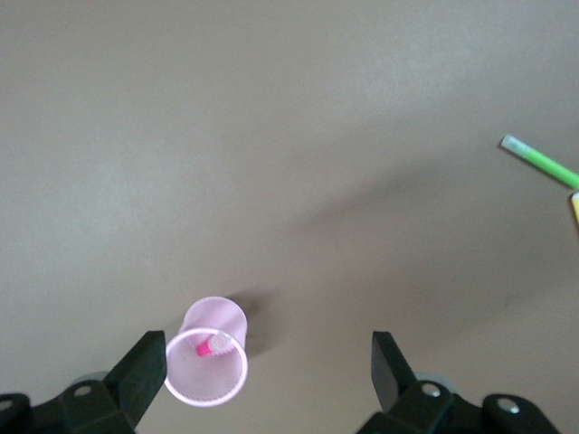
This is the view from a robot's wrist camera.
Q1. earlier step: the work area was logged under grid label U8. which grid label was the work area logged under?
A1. U8

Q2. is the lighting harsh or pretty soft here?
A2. it's fairly soft, with blurry shadows and a gentle sheen on the surface.

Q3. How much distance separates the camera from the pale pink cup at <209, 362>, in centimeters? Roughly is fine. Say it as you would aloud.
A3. Forty-six centimetres

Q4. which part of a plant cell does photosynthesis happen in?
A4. the chloroplasts

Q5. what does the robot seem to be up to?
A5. maybe tidying up pens or markers

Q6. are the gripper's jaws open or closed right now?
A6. they're open, with a wide gap between them.

